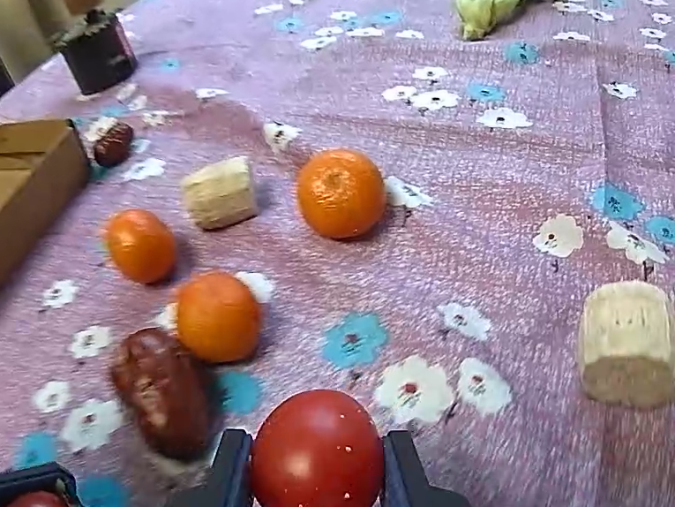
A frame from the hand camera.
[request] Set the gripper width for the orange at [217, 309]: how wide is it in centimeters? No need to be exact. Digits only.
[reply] 3
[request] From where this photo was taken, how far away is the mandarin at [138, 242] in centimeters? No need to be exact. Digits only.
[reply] 22
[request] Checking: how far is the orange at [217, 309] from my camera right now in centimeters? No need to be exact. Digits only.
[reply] 19
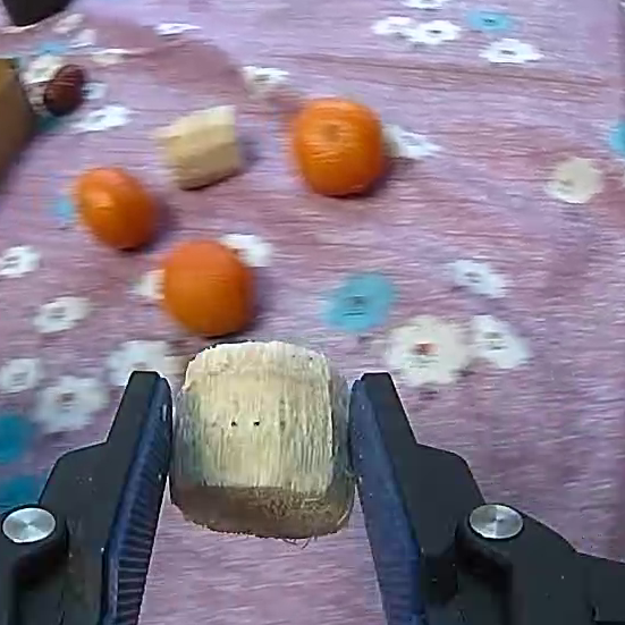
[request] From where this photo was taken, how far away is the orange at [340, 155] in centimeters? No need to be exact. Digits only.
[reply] 25
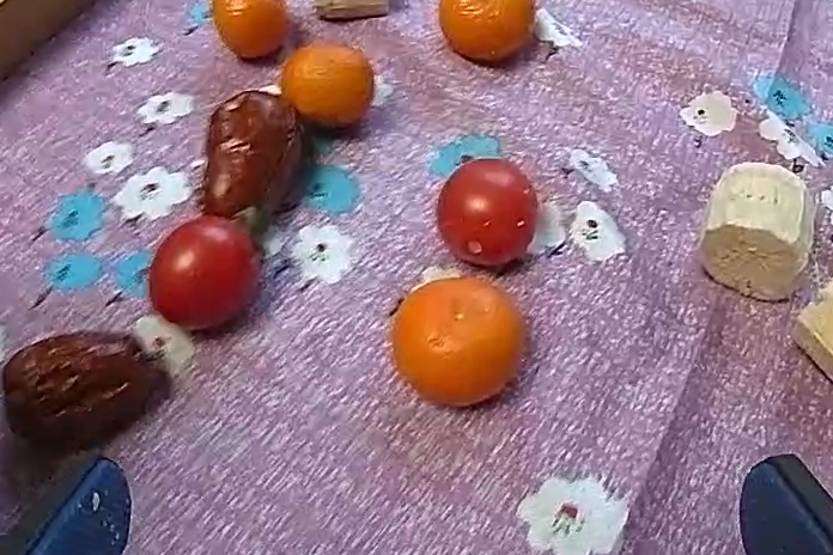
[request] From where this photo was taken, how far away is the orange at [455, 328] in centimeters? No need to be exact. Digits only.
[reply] 18
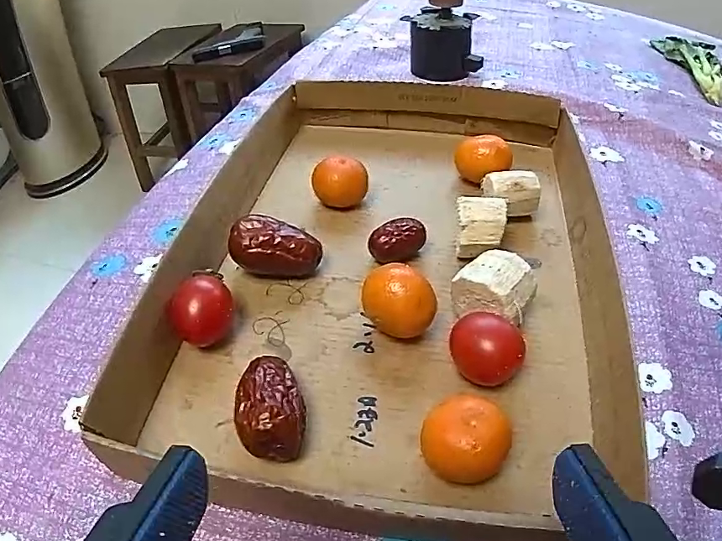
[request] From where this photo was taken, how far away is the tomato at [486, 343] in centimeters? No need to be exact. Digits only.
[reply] 21
